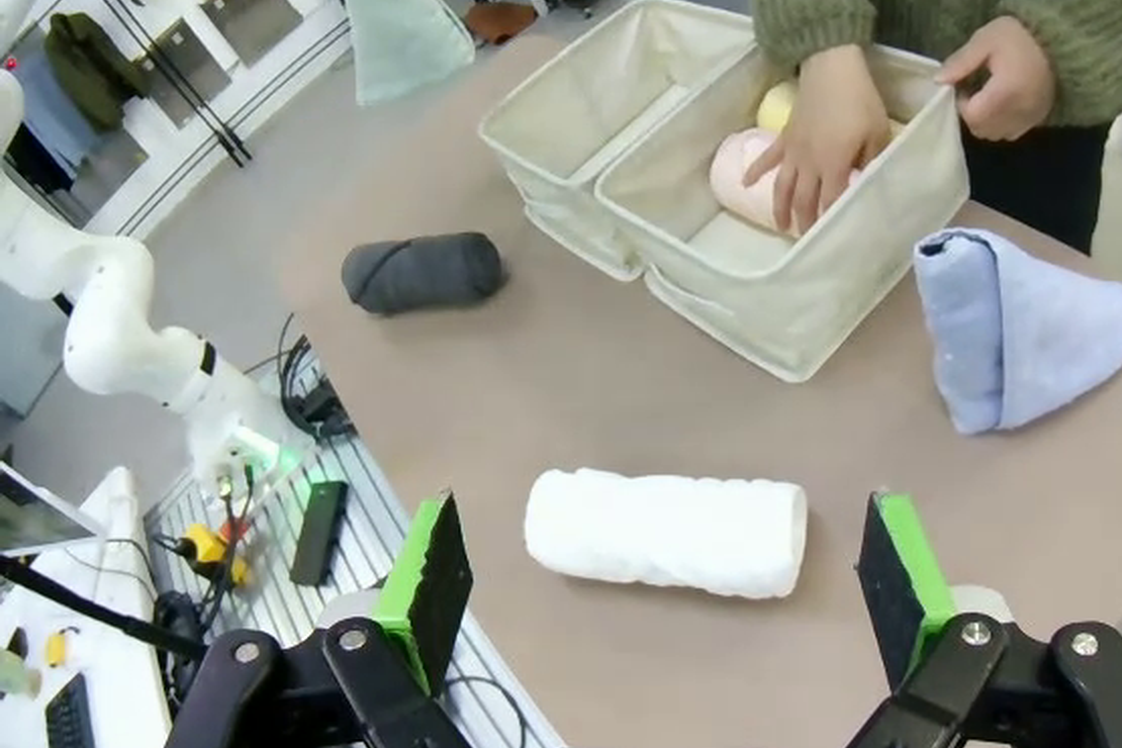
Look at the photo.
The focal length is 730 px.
> How wide is the white roll located at <724, 538> from the gripper's point of view, in centimetres?
approx. 8.2 cm
